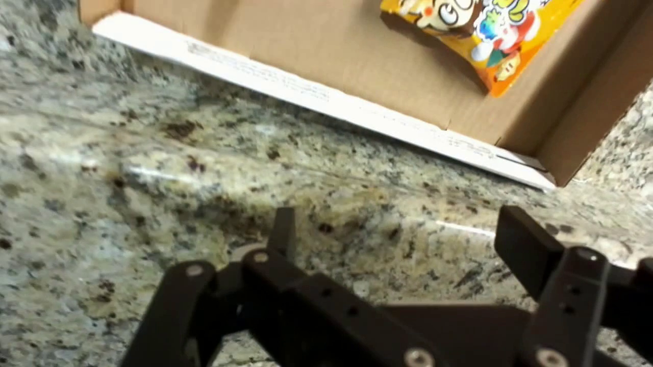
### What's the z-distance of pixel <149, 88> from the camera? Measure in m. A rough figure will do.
About 0.25 m.

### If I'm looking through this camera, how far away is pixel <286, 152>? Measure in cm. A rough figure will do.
Its depth is about 22 cm.

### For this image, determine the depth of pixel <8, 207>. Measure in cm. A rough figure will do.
I'd estimate 17 cm.

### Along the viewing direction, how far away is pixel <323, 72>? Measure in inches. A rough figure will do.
Its depth is about 11 in.

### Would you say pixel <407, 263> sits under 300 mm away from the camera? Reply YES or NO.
YES.

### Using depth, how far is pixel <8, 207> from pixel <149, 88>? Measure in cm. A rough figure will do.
Close to 11 cm.

